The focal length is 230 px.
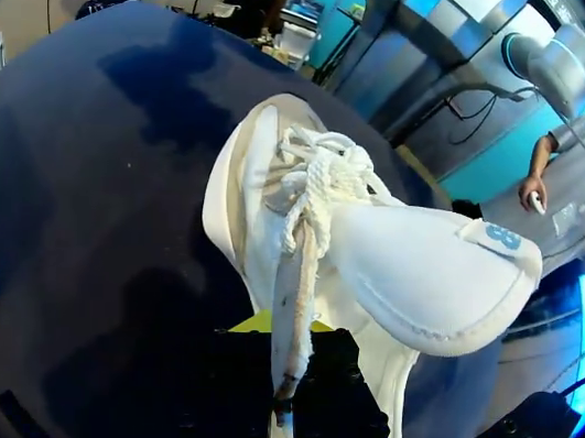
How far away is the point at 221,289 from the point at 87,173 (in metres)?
0.212

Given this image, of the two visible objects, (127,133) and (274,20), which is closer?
(127,133)

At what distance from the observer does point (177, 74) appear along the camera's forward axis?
30.4 cm

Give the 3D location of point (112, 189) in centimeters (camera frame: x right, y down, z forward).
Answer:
(-19.8, -3.2, 20.1)

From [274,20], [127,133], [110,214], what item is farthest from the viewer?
[274,20]

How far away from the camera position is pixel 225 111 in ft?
1.016

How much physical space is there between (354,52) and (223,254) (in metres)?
0.787

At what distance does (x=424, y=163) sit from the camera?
7.133 ft

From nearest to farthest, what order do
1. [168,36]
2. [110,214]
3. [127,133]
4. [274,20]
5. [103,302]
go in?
[103,302] < [110,214] < [127,133] < [168,36] < [274,20]

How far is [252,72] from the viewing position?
0.380m

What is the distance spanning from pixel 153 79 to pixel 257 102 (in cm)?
18.3

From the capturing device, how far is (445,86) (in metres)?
0.522

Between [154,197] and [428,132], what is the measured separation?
95.39 inches

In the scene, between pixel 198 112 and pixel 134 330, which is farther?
pixel 198 112

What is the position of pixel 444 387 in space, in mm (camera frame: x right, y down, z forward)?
(291, 317, 280)

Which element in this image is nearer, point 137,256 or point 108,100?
point 137,256

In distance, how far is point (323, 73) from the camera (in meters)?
1.032

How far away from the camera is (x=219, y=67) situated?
1.147 feet

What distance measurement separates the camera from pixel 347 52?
657mm

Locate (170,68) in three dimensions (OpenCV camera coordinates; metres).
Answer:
(-0.210, -0.263, 0.303)

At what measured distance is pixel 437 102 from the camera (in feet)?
1.999

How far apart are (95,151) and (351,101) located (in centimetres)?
75.5

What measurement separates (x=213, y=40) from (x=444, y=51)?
58.0 centimetres
